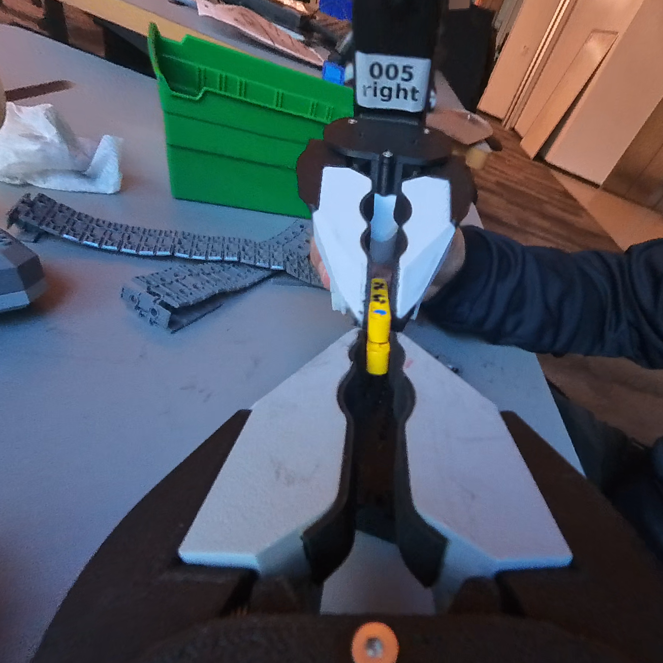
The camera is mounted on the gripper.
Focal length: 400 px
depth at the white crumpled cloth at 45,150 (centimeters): 36.2
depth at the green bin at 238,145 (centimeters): 39.8
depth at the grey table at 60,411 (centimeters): 21.5
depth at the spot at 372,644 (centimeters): 4.8
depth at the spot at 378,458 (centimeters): 20.5
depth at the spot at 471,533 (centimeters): 6.2
